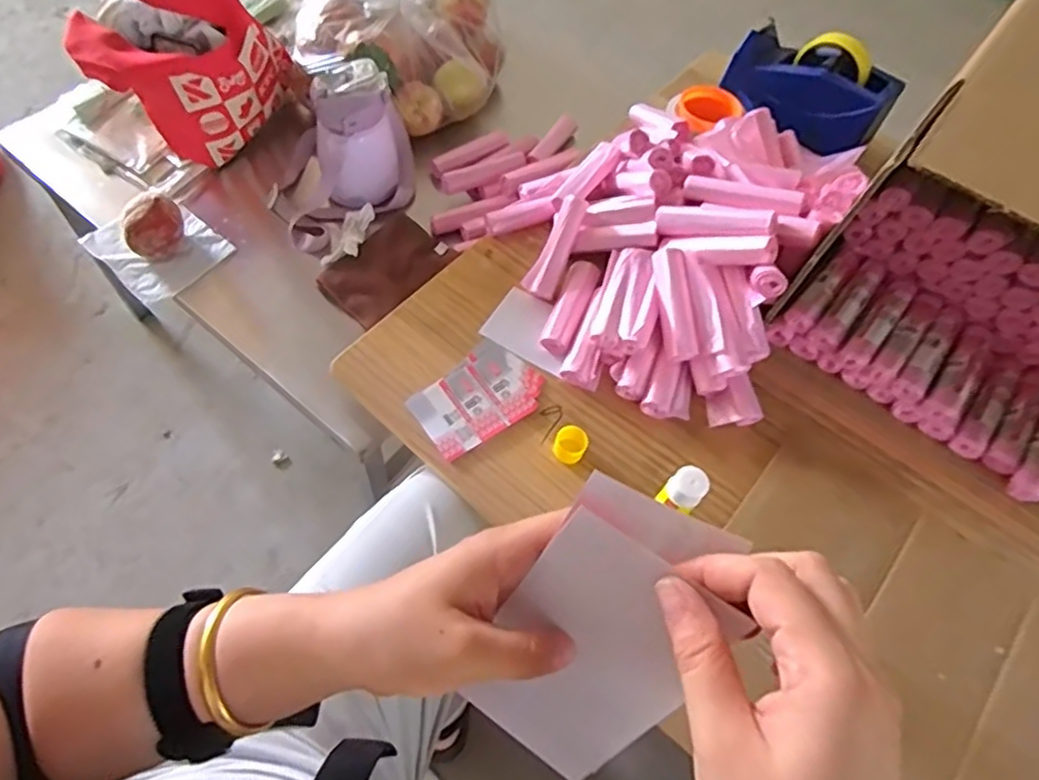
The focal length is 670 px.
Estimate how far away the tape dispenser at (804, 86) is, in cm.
84.9
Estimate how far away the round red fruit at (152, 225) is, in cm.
86.6
